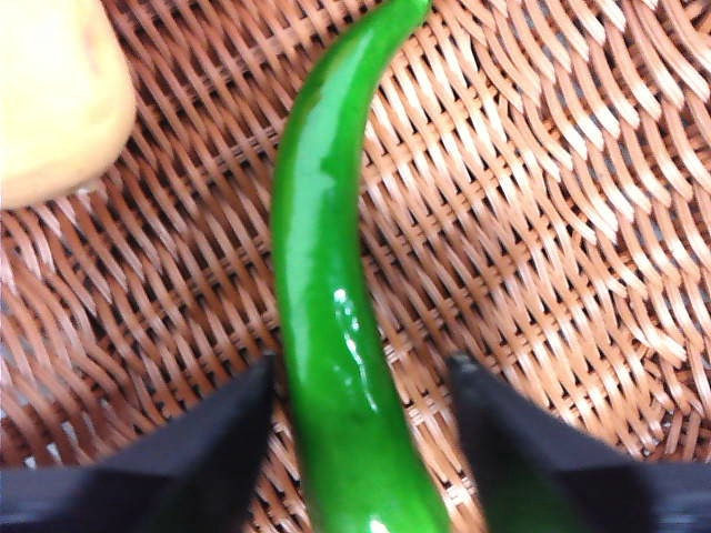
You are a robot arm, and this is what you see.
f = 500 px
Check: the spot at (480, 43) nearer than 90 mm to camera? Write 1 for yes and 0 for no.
0
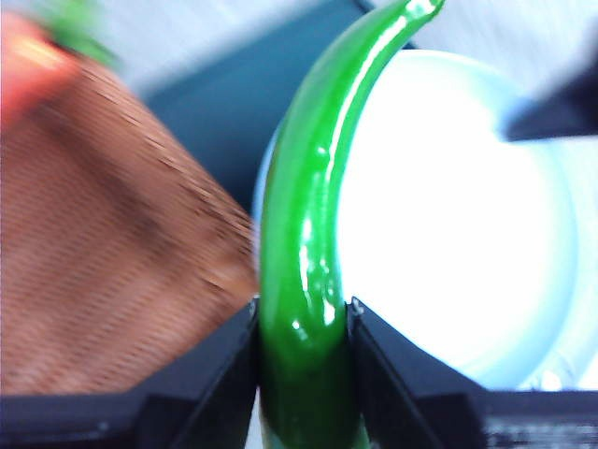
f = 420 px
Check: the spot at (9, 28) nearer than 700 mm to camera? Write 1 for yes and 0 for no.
1
